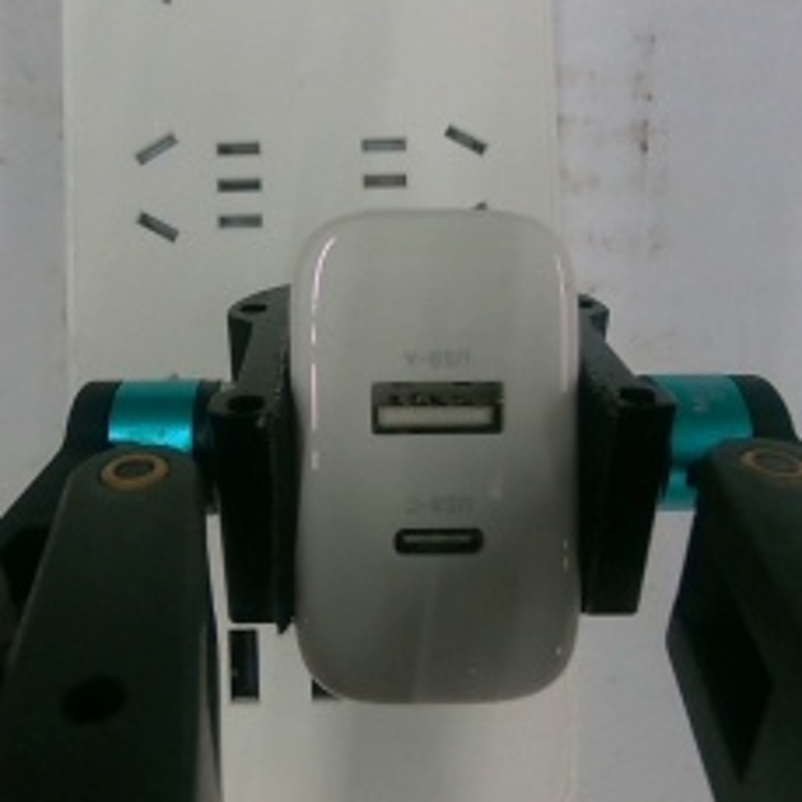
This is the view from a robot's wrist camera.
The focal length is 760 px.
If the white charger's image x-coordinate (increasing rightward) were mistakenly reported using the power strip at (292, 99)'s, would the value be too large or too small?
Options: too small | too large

too small

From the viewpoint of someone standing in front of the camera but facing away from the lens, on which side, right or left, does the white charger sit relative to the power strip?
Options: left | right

right

